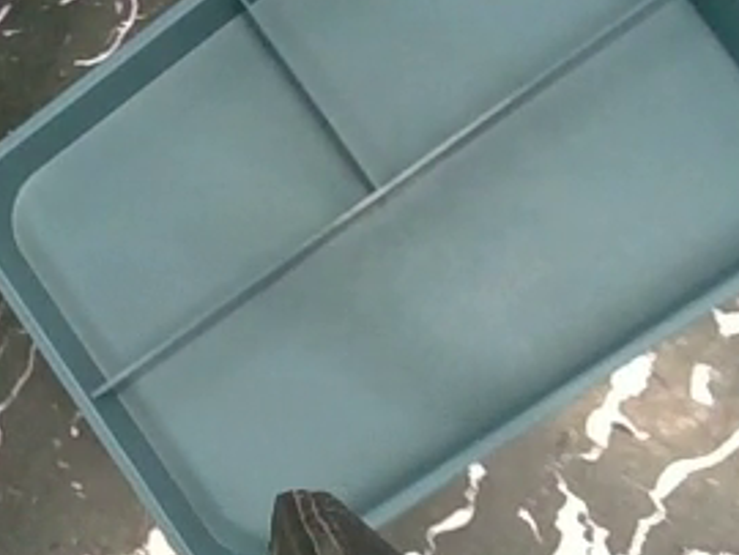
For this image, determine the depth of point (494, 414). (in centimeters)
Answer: It's roughly 33.0 cm from the lens.
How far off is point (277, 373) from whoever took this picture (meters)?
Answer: 0.333 m, roughly.
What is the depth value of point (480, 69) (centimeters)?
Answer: It's about 33.6 cm away.
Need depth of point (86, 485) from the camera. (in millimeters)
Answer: Point (86, 485) sits about 335 mm away.
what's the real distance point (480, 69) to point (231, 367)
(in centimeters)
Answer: I'd say 11.6 cm.
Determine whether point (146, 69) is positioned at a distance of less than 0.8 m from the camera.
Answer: yes
